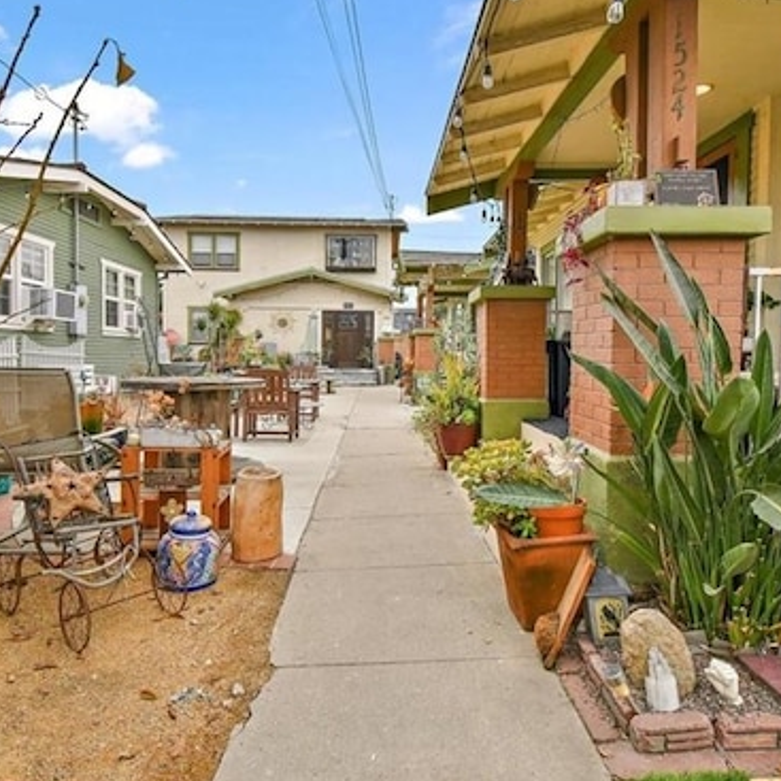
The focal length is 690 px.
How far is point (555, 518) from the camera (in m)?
3.064
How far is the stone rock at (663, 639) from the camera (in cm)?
242.2
